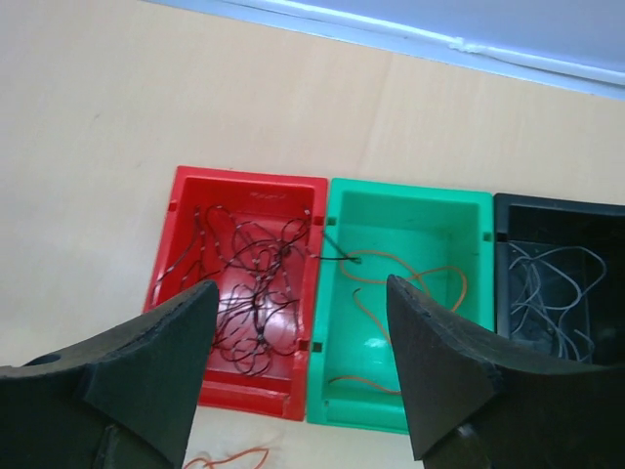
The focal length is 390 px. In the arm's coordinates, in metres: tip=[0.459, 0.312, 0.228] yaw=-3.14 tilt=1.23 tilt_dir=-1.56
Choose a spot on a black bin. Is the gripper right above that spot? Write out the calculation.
Black bin: pixel (557, 244)
Spot straight below the gripper: (315, 326)
Gap right in the image ≈ 0.209 m
Gap up in the image ≈ 0.073 m
Image right, in the arm's axes = (cos(yaw), sin(yaw)) = (cos(-3.14), sin(-3.14)) = (-1.000, -0.002)
Image up, in the arm's axes = (-sin(yaw), cos(yaw)) = (0.002, -1.000)
Move = gap right * image right + gap up * image up = 0.209 * (-1.000, -0.002) + 0.073 * (0.002, -1.000) = (-0.209, -0.073) m
New position = tip + move = (0.459, 0.312) + (-0.209, -0.073) = (0.250, 0.239) m
Distance to move = sqrt((-0.209)^2 + (-0.073)^2) = 0.221 m
Lined up (within 0.02 m)? 0.221 >= 0.02, so no
